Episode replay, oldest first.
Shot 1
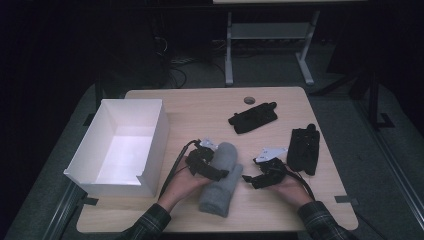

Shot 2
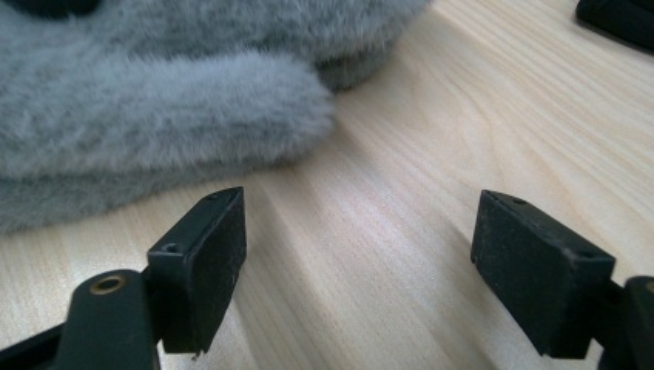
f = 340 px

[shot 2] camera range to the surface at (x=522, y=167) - 12cm
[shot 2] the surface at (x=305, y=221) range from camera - 11cm
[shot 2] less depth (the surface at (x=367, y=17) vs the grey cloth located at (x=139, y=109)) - the grey cloth located at (x=139, y=109)
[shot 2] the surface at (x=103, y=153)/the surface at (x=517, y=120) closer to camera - the surface at (x=103, y=153)
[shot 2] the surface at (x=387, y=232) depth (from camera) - 11cm
